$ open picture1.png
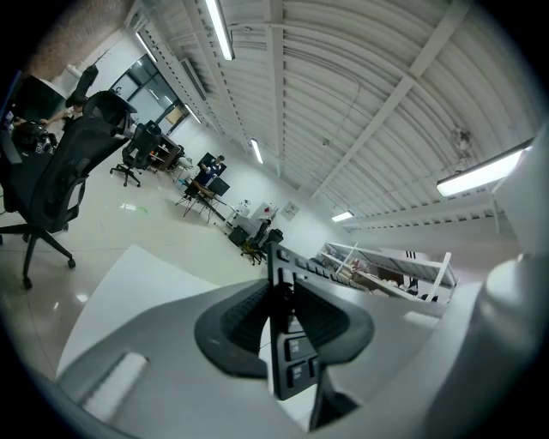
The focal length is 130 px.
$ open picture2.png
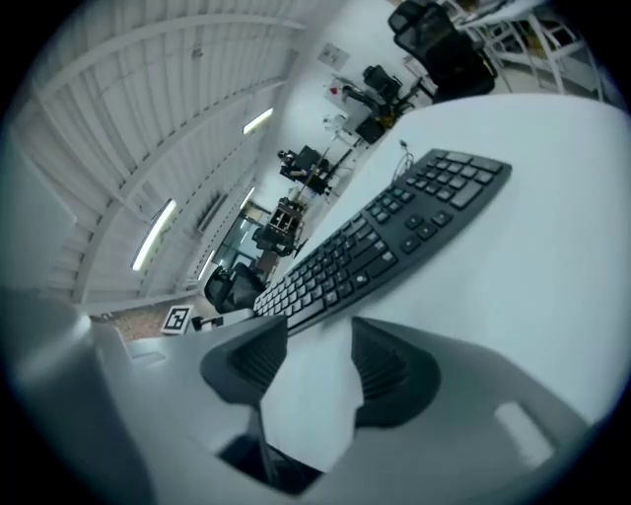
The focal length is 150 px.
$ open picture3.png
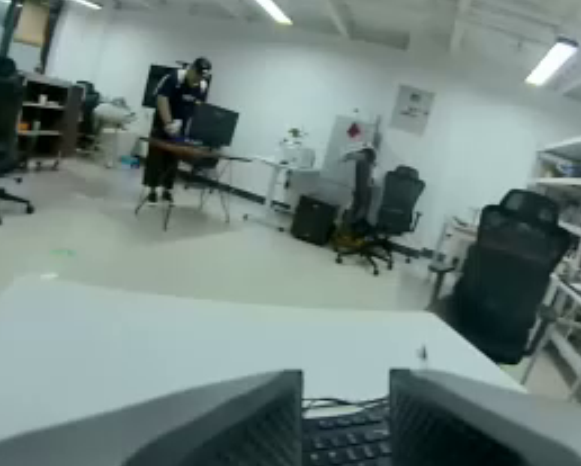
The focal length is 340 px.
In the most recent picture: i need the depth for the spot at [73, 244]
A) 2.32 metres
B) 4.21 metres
A

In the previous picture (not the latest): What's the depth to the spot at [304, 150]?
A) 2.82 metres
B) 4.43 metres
A

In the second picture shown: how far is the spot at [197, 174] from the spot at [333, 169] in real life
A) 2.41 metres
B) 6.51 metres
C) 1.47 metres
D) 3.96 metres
D

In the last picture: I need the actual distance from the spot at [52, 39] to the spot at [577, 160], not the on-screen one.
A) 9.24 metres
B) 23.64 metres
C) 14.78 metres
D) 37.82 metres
A

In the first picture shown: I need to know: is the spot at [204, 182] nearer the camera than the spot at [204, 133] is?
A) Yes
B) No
A

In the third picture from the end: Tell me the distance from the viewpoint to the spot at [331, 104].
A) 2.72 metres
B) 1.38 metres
B

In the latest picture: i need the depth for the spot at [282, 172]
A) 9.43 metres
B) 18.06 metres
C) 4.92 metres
C

